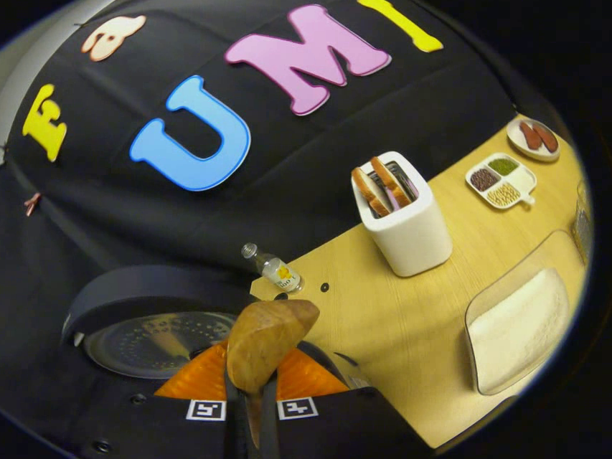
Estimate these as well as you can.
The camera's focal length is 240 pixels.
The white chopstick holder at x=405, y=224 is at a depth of 13 in.
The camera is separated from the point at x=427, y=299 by 14 in.
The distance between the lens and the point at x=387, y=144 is 22 in.
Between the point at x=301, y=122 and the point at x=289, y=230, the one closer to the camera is the point at x=301, y=122.
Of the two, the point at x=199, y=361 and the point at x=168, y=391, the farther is the point at x=199, y=361.
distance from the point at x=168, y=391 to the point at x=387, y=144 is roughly 26 in
